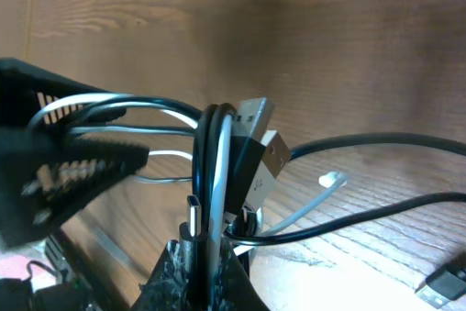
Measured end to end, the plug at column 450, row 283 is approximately 1.0 inches.
